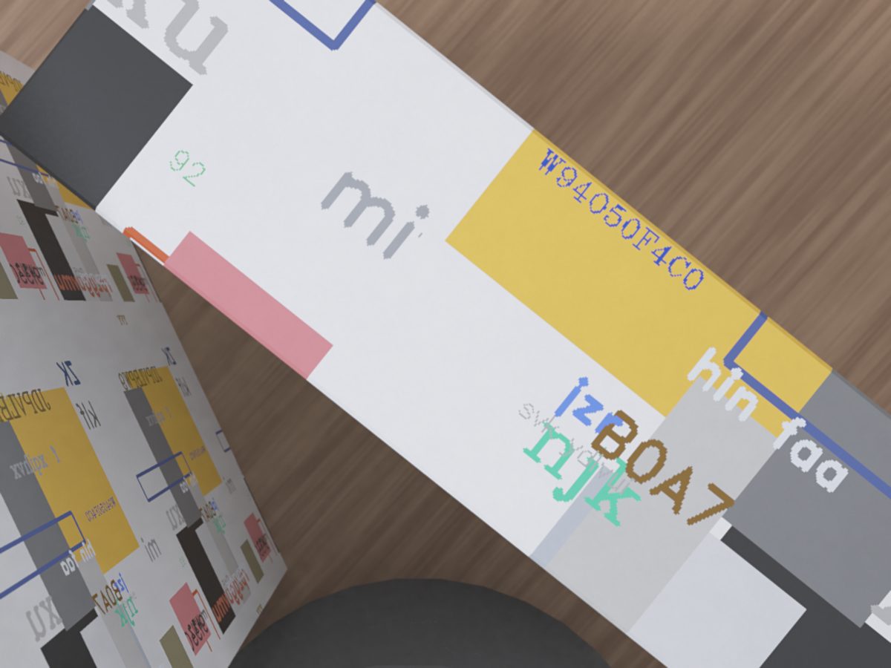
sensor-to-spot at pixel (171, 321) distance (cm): 35.6
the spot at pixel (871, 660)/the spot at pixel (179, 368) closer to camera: spot at pixel (871, 660)
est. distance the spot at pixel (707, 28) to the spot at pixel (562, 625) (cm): 19.6
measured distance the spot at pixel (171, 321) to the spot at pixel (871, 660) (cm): 23.7
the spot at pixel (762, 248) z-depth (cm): 35.5
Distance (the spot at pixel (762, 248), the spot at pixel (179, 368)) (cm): 18.8
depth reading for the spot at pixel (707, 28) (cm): 35.4
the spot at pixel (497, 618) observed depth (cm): 32.0
